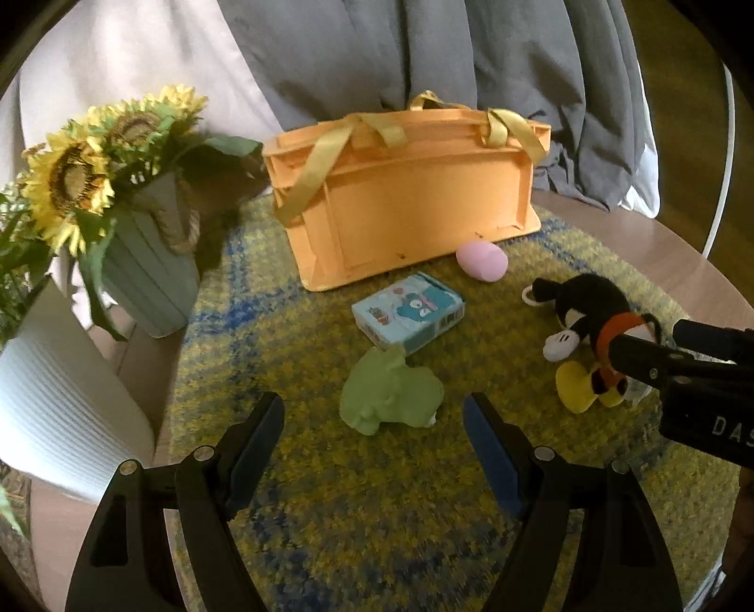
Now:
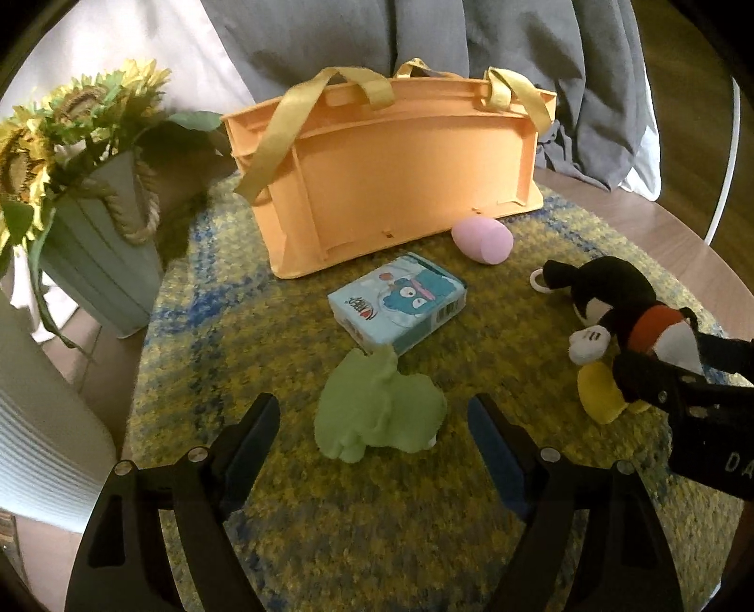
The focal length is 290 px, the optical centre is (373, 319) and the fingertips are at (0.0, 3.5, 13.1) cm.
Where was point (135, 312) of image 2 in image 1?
[174, 315]
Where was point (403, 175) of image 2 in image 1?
[415, 205]
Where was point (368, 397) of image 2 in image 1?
[383, 382]
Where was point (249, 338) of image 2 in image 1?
[282, 339]
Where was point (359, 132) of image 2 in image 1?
[378, 169]
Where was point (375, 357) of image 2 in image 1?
[388, 353]
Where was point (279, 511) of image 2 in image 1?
[307, 476]
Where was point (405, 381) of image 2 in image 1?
[412, 371]
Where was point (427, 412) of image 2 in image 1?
[428, 396]
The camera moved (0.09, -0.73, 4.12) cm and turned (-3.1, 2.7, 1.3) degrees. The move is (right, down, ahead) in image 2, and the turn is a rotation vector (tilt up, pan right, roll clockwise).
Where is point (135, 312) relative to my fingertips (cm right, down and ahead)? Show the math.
Match in image 1: (174, 315)
Lens distortion: too large to triangulate
Estimated depth ~ 21.3 cm
Right of the camera ~ -23.3 cm
Down from the camera ~ -0.7 cm
From the fingertips = (right, down, depth) - fingertips = (-23.3, -0.7, 21.3) - (0.0, 3.5, 13.1) = (-23.3, -4.2, 8.2) cm
Between the fingers? no
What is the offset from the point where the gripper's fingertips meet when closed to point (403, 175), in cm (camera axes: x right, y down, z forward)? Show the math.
Match in image 1: (415, 205)
Lens distortion: too large to triangulate
Estimated depth ~ 20.4 cm
Right of the camera ~ 2.3 cm
Down from the camera ~ -11.2 cm
From the fingertips = (right, down, depth) - fingertips = (2.3, -11.2, 20.4) - (0.0, 3.5, 13.1) = (2.3, -14.7, 7.3) cm
Between the fingers? no
